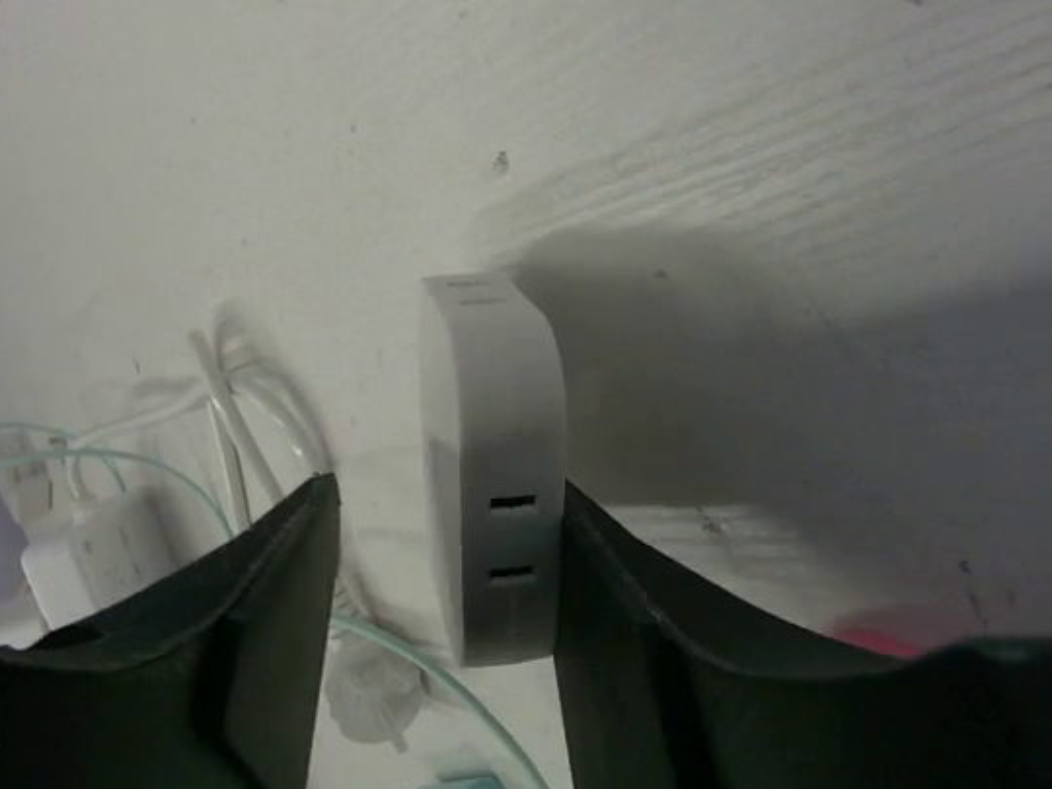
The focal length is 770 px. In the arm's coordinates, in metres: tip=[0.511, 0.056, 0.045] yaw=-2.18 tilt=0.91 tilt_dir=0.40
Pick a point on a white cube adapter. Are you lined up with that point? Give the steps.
White cube adapter: at (491, 369)
Spot straight below the gripper: (544, 440)
Gap right in the image ~ 0.020 m, ignoring height (the point only appears left of the landing spot because of the viewpoint)
Gap up in the image ~ 0.035 m
Image right, in the arm's axes = (cos(yaw), sin(yaw)) = (cos(-2.18), sin(-2.18)) = (-0.572, -0.820)
Image up, in the arm's axes = (-sin(yaw), cos(yaw)) = (0.820, -0.572)
Move = gap right * image right + gap up * image up = 0.020 * (-0.572, -0.820) + 0.035 * (0.820, -0.572) = (0.017, -0.036) m
New position = tip + move = (0.511, 0.056) + (0.017, -0.036) = (0.528, 0.020) m
Length of the move = sqrt(0.017**2 + (-0.036)**2) = 0.040 m
Lined up (within 0.02 m)? 0.040 >= 0.02, so no
